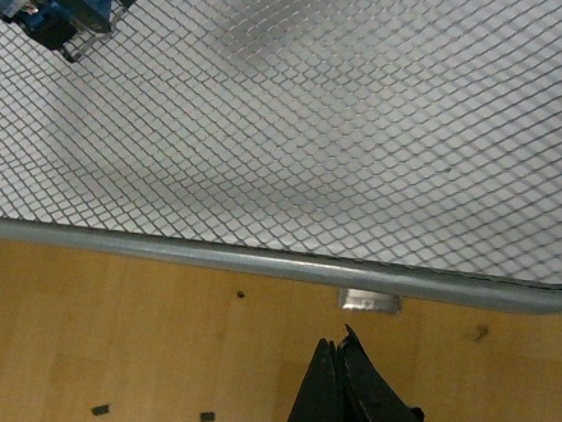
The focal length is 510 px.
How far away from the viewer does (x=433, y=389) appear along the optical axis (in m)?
0.829

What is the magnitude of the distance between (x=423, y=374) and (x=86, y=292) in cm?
68.1

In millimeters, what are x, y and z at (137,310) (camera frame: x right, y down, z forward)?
(-286, 197, 999)

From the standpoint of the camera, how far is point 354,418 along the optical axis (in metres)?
0.079

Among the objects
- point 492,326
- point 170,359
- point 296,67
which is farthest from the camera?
point 170,359

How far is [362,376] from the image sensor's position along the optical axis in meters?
0.085

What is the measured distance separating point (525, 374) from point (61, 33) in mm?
841

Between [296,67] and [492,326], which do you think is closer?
[296,67]

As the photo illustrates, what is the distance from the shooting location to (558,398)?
77.6 centimetres

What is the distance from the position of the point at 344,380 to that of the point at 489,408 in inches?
32.79

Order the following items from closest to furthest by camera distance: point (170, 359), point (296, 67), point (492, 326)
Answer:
point (296, 67), point (492, 326), point (170, 359)

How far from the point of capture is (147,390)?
0.943 meters

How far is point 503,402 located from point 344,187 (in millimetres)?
740

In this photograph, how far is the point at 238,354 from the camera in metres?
0.924

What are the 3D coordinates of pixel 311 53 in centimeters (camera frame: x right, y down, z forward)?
(1.3, -7.1, 23.2)

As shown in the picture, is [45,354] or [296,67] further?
[45,354]

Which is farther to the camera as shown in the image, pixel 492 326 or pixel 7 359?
pixel 7 359

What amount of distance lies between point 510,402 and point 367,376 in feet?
2.737

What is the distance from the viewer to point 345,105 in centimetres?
22.2

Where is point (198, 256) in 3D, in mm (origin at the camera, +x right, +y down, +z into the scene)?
(-27, 15, 165)

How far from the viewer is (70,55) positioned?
0.595 ft

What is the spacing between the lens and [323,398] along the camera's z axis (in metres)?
0.080
